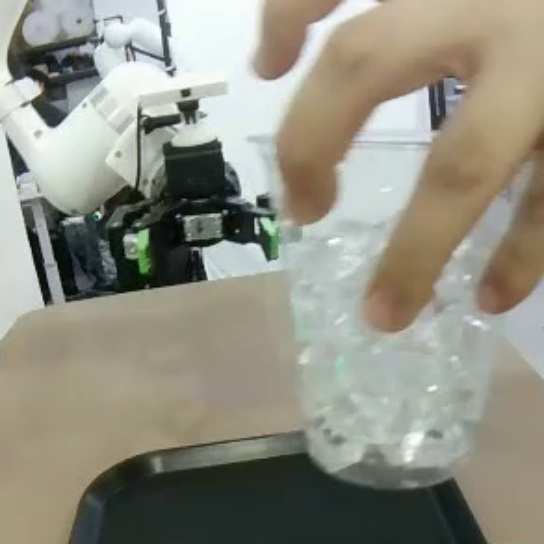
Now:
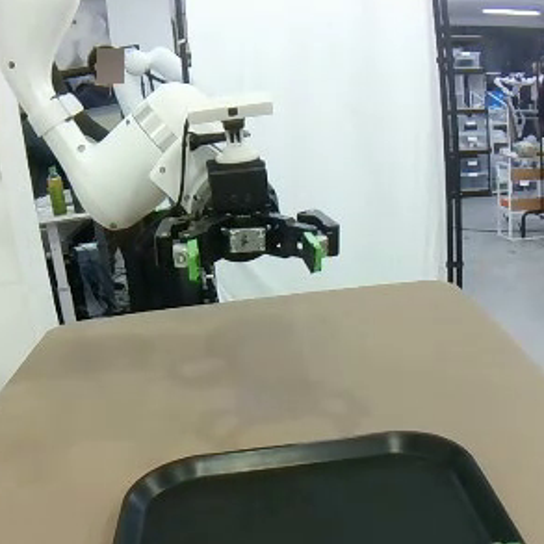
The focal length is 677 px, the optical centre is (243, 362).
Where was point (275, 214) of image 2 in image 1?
[233, 198]
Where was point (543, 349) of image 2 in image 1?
[533, 316]
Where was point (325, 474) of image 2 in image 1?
[286, 468]
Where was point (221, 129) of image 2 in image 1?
[176, 110]
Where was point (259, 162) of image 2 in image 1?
[215, 144]
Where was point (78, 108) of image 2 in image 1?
[36, 92]
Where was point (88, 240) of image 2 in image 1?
[74, 215]
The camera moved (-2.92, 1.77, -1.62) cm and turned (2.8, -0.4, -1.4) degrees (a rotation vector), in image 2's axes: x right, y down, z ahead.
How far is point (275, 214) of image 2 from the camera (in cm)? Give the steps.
Match in image 1: (233, 198)
Lens distortion: small
With the camera's turn undone = (233, 198) rotated by (-2.8, 0.4, 1.4) degrees = (241, 233)
Parallax in x = 241 - 275 = -34 px
Pixels from centre = 241 - 243 = -2 px
Depth = (focal length * move right - pixels from centre * move ahead) / parallax = (677 * (-2.92) - (-2) * (-1.62)) / (-34) = (-1976.84 - 3.24) / (-34) = -1980.08 / (-34) = 58.2 cm
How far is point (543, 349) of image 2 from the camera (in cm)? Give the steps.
Match in image 1: (533, 316)
Lens distortion: too large to triangulate
Estimated depth ~ 283.9 cm
